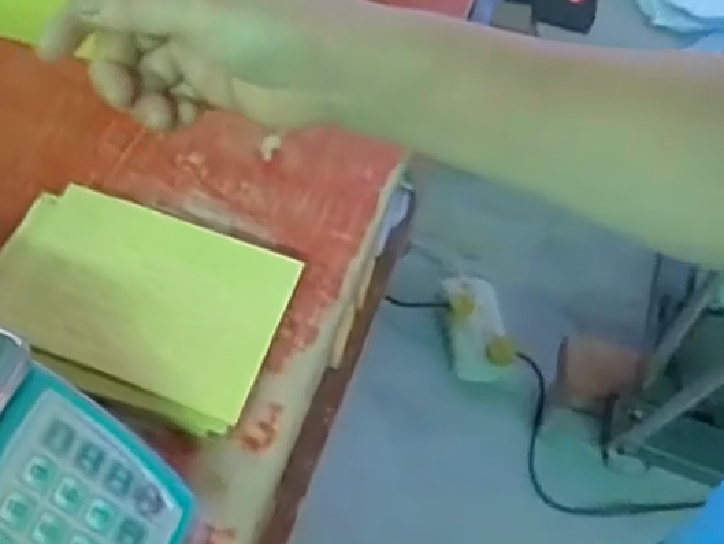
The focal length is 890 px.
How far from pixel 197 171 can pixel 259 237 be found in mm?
64

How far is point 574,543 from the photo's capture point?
4.623ft

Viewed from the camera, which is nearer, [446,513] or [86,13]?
[86,13]

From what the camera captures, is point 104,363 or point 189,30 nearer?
point 189,30

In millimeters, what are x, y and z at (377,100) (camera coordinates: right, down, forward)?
(6, -72, 375)

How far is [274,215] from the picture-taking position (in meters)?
0.568

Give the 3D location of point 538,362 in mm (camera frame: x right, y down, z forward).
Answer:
(292, 151, 1558)

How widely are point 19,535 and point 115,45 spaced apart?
0.702ft

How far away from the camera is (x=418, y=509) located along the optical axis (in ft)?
4.528

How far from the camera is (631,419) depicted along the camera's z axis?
1295mm

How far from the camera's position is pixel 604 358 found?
1.504 metres

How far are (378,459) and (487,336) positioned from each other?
325 millimetres

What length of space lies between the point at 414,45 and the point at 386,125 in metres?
0.035

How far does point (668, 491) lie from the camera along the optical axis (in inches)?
57.35

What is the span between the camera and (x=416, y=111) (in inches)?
14.86

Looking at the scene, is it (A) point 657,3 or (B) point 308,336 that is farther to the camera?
(A) point 657,3

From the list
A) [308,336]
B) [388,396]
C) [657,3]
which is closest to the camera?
[308,336]

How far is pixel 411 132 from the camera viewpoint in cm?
38.4

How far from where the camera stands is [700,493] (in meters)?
1.460

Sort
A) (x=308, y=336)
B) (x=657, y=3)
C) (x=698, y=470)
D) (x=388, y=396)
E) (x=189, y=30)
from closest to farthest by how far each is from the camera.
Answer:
(x=189, y=30), (x=308, y=336), (x=698, y=470), (x=388, y=396), (x=657, y=3)

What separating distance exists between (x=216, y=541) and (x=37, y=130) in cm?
29.9

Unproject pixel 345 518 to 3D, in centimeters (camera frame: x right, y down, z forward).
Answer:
(-2.7, 36.6, 134.0)

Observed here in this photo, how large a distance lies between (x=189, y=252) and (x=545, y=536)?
1.046m
